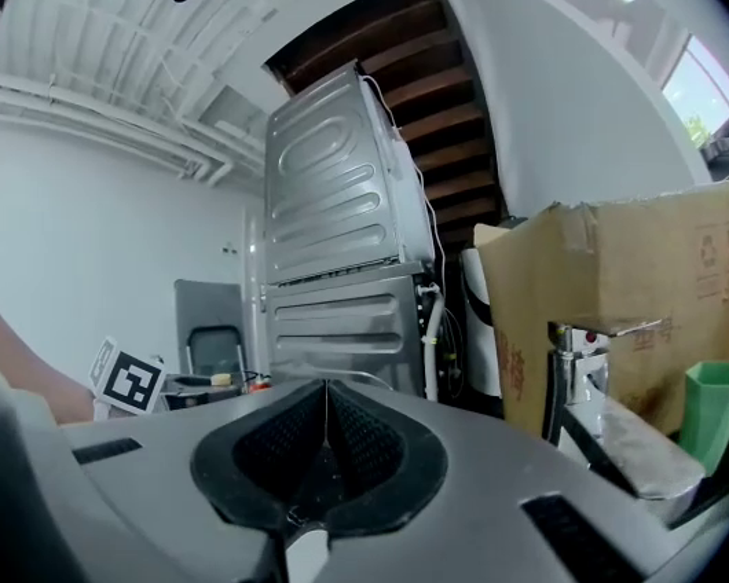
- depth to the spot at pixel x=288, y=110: 66 cm
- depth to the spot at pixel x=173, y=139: 97 cm
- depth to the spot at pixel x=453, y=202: 179 cm
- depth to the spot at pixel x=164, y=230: 125 cm
